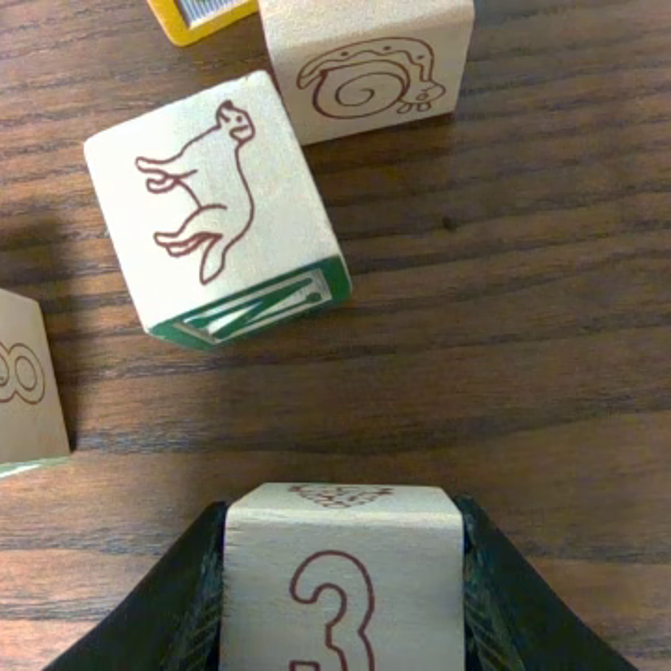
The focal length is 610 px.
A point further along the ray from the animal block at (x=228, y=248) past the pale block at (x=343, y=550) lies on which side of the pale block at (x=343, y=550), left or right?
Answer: right
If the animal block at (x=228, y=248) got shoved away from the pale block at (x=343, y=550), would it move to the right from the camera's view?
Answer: no
